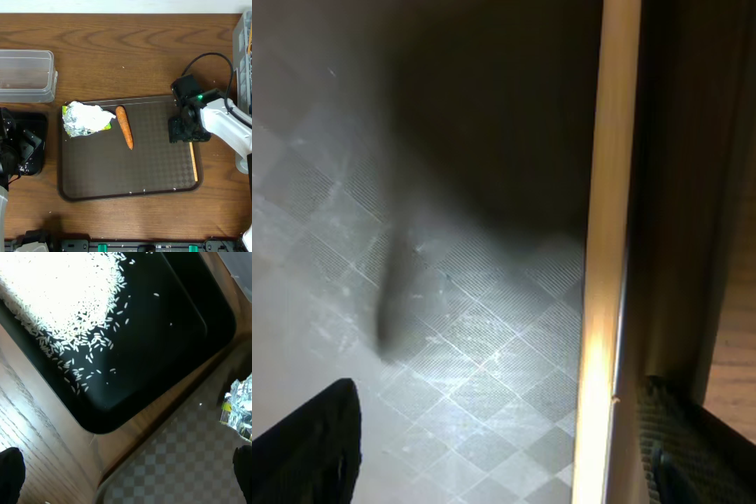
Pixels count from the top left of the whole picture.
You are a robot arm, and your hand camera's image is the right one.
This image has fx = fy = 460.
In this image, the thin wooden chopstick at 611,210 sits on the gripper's right.
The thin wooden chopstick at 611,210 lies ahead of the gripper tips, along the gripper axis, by 15mm.
